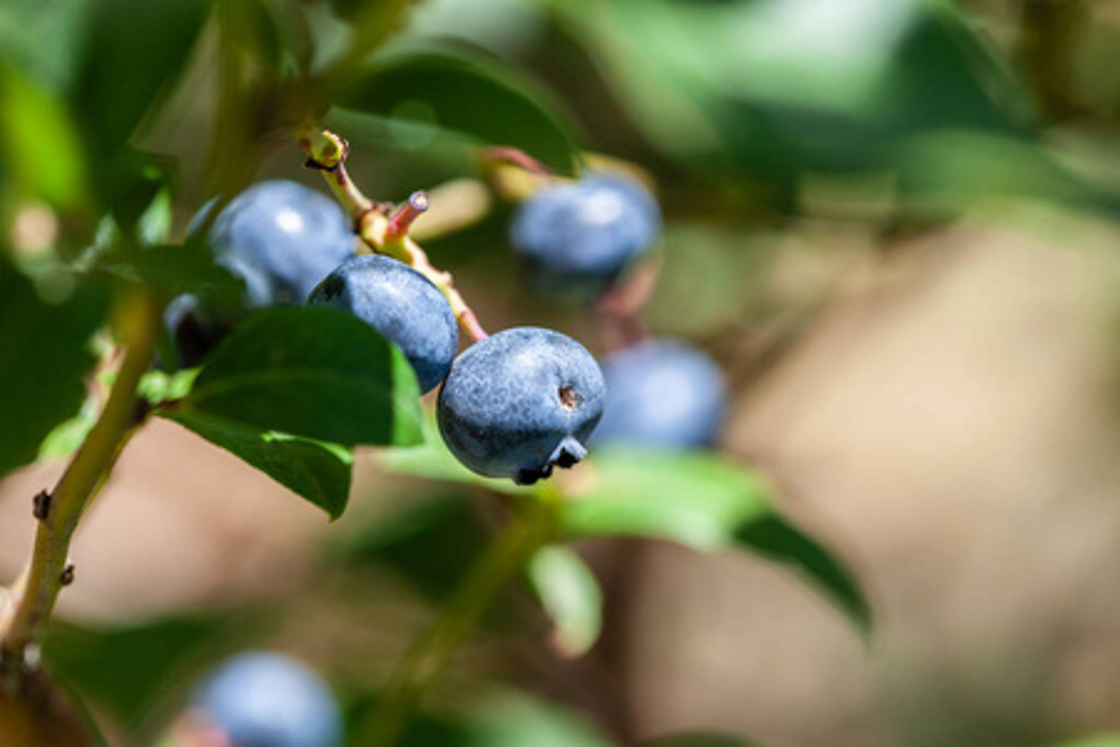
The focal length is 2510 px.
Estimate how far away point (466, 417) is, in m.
0.190
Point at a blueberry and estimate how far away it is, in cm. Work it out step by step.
Position in the image: (521, 404)
Opposite edges: (444, 439), (598, 367)
Apparent size = sqrt((598 - 444)**2 + (439 - 367)**2) = 170 px
Actual size ~ 1.3 cm
Depth = focal length * actual size / apparent size = 2510 * 1.3 / 170 = 19.2 cm
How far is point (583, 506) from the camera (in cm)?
28.5
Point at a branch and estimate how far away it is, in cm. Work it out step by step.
Position in the image: (382, 222)
Opposite edges: (299, 130), (484, 337)
Apparent size = sqrt((484 - 299)**2 + (337 - 130)**2) = 278 px
Actual size ~ 2.2 cm
Depth = focal length * actual size / apparent size = 2510 * 2.2 / 278 = 19.9 cm
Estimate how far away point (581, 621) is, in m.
0.288
